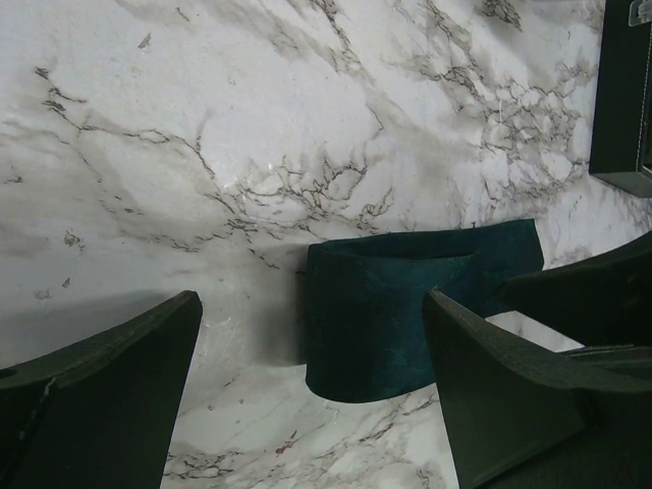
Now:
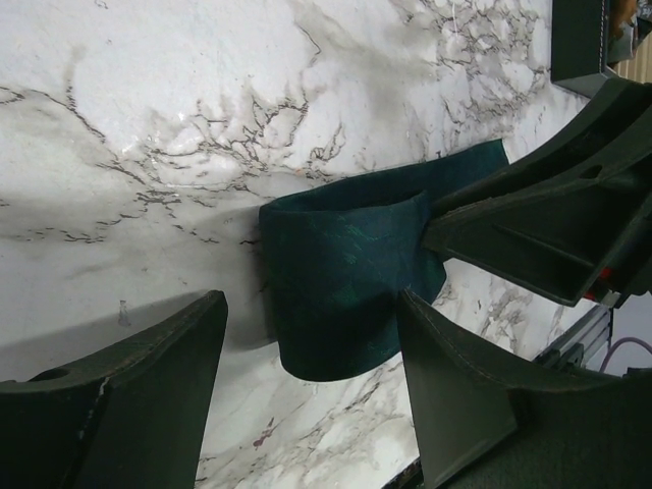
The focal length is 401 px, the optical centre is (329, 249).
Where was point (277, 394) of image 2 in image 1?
[303, 410]
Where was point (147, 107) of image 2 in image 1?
[247, 156]
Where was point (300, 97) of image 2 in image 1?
[361, 162]
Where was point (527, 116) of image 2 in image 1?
[562, 202]
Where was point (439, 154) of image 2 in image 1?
[474, 224]
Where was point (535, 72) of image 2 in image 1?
[573, 163]
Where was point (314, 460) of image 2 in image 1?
[324, 482]
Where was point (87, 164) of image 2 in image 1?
[198, 192]
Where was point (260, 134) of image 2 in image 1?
[325, 187]
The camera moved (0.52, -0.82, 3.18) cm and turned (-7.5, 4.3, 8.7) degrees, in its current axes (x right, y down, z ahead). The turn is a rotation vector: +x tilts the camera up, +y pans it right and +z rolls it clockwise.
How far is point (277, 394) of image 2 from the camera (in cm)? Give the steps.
In image 1: (303, 410)
Lens distortion: small
Corrected for the turn = (303, 410) rotated by (7.5, -4.3, -8.7) degrees = (294, 357)
Disparity in y = 357 - 394 = -37 px
Pixels from centre = 357 - 249 = 108 px
Depth = (focal length × move down - pixels from centre × move ahead) / disparity = (401 × (-0.82) - 108 × 3.18) / (-37) = (-328.82 - 343.44) / (-37) = -672.26 / (-37) = 18.2 cm
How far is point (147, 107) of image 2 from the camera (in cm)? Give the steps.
In image 1: (247, 156)
Lens distortion: small
Corrected for the turn = (247, 156) rotated by (7.5, -4.3, -8.7) degrees = (193, 113)
Disparity in x = 193 - 147 = 46 px
Pixels from centre = 193 - 329 = -136 px
Depth = (focal length × move right - pixels from centre × move ahead) / disparity = (401 × 0.52 - (-136) × 3.18) / 46 = (208.52 - (-432.48)) / 46 = 641 / 46 = 13.9 cm
